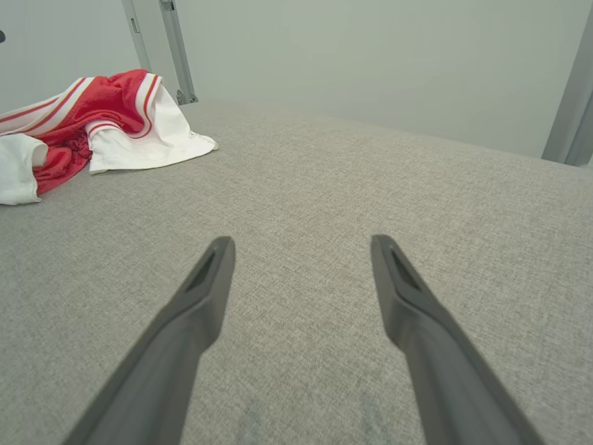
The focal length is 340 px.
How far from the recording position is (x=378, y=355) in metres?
0.16

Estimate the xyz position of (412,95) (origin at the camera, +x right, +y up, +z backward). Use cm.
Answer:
(22.7, 24.8, -67.2)

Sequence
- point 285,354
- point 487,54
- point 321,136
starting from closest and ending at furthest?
point 285,354 < point 321,136 < point 487,54

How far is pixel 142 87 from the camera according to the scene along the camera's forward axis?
1.227 ft

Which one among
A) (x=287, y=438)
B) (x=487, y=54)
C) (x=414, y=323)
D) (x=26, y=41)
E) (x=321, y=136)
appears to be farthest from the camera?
(x=26, y=41)

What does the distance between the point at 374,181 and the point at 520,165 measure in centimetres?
13.8

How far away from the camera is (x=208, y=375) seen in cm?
16.1

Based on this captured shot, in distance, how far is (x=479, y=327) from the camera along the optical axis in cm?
16.6

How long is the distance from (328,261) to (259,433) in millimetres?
100

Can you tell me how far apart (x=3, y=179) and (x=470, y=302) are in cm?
39.7

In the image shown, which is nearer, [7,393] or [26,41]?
[7,393]

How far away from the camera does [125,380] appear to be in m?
0.06

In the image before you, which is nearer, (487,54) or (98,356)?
(98,356)

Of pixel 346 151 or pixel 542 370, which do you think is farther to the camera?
pixel 346 151

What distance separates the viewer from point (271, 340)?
17.1 centimetres

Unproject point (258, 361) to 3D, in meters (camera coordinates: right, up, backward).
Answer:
(-0.018, -0.066, -0.163)

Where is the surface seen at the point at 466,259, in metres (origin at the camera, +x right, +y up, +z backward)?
(0.100, -0.022, -0.202)

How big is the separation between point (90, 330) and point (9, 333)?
58mm

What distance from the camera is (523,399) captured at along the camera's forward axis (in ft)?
0.45

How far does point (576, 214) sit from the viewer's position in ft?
0.76

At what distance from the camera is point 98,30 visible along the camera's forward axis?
0.86 m

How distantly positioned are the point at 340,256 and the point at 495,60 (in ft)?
1.77

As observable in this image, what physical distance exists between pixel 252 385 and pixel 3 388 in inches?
5.36
